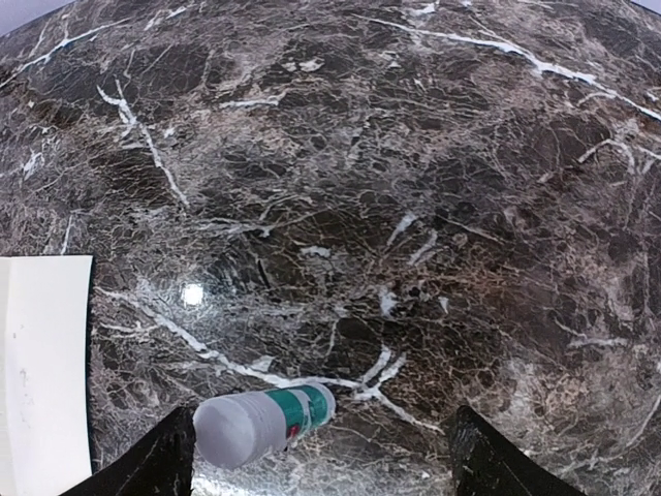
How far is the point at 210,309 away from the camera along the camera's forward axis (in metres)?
0.193

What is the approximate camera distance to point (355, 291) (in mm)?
186

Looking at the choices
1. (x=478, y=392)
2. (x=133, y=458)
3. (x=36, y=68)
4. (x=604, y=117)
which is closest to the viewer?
(x=133, y=458)

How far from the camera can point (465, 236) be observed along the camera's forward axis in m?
0.185

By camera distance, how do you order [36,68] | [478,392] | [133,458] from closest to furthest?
[133,458] < [478,392] < [36,68]

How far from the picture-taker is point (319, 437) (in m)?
0.171

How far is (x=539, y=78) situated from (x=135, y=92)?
1.012ft

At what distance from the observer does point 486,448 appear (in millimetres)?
68

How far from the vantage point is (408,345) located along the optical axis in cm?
17.7

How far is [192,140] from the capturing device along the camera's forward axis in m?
0.220

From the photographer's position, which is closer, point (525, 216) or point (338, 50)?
point (525, 216)

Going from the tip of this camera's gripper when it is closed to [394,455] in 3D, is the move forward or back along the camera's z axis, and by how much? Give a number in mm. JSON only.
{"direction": "forward", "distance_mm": 71}

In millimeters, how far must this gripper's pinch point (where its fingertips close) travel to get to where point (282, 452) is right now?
100

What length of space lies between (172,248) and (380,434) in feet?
0.528

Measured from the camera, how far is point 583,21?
0.688 ft

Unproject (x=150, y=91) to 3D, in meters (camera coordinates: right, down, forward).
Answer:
(-0.133, -0.123, 0.237)

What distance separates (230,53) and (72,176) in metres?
0.157

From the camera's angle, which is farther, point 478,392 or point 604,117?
point 604,117

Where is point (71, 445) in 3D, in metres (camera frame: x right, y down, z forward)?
(-0.177, 0.140, 0.182)

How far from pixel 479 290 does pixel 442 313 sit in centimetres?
2.4

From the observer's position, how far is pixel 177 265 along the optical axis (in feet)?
0.661

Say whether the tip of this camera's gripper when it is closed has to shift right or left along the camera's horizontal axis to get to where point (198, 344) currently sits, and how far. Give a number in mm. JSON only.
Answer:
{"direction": "left", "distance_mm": 70}

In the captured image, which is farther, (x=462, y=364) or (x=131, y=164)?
(x=131, y=164)

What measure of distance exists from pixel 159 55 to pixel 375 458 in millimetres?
329

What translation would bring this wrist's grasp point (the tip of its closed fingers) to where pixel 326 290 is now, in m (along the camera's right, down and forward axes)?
(0.003, -0.030, 0.095)

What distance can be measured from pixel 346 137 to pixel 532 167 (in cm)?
11.8

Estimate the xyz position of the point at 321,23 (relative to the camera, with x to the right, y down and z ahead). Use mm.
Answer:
(1, -170, 231)
